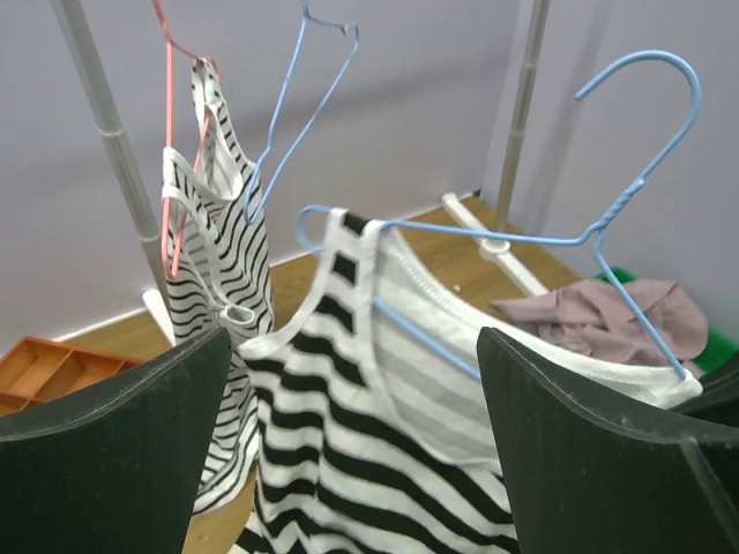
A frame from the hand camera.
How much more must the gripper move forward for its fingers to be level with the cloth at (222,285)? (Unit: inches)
Approximately 8.3 inches.
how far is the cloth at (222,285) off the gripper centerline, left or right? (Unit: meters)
Best guess: 0.146 meters to the left.
